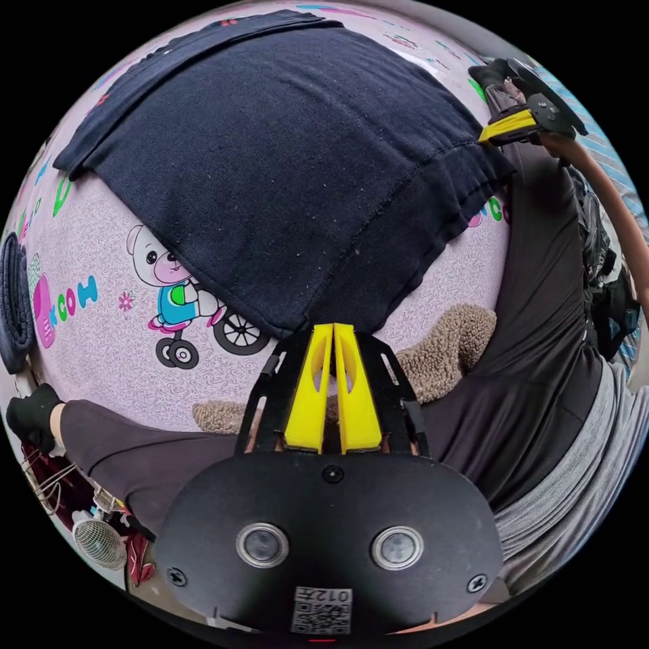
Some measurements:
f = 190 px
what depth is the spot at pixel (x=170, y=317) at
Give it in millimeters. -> Approximately 146 millimeters
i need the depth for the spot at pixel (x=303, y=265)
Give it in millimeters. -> Approximately 158 millimeters
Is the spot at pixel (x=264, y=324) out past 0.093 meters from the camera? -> Yes
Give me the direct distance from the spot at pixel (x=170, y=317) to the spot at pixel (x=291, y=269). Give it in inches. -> Approximately 5.0 inches
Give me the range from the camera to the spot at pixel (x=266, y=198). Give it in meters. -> Approximately 0.134 meters
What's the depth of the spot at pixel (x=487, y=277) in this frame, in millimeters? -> Approximately 221 millimeters
